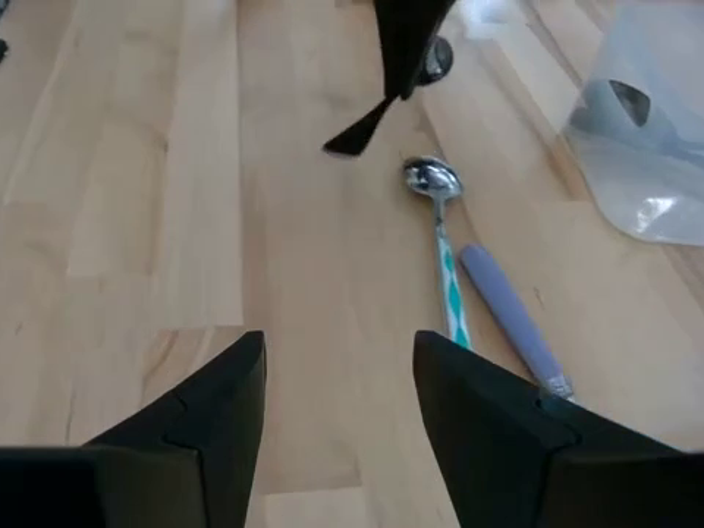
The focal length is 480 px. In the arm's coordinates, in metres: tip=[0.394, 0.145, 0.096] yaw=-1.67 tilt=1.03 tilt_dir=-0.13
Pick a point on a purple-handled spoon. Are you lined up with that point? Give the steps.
Purple-handled spoon: pixel (511, 330)
Where the gripper would land, going straight down: (316, 477)
Error right in the picture ~ 0.099 m
Error up in the picture ~ 0.070 m
Picture right, in the arm's axes = (cos(yaw), sin(yaw)) = (cos(-1.67), sin(-1.67)) = (-0.099, -0.995)
Picture up, in the arm's axes = (-sin(yaw), cos(yaw)) = (0.995, -0.099)
Move = error right * picture right + error up * picture up = 0.099 * (-0.099, -0.995) + 0.070 * (0.995, -0.099) = (0.060, -0.105) m
Goal = tip + move = (0.394, 0.145) + (0.060, -0.105) = (0.454, 0.040) m
Length of the move = sqrt(0.060**2 + (-0.105)**2) = 0.121 m
Lined up (within 0.02 m)? 0.121 >= 0.02, so no
